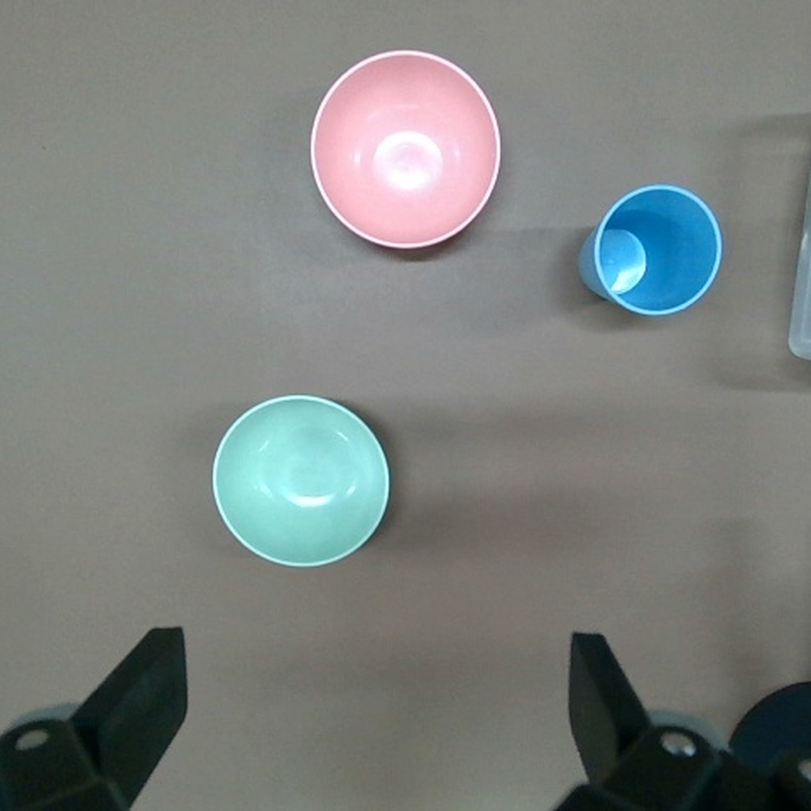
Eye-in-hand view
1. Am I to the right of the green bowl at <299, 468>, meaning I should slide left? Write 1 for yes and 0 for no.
1
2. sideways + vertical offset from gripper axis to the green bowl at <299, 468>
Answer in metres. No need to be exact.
left: 0.09 m / down: 0.04 m
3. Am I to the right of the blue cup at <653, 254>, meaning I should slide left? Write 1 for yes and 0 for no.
0
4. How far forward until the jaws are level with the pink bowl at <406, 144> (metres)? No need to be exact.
approx. 0.36 m
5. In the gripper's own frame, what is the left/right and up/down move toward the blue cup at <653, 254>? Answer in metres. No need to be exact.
right: 0.19 m / up: 0.14 m
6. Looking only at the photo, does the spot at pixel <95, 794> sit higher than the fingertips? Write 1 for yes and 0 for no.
0
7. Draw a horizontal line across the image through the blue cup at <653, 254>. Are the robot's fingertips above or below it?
below
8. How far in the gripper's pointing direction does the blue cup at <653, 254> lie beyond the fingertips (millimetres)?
approx. 366 mm
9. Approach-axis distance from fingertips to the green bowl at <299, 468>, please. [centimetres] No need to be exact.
approx. 38 cm
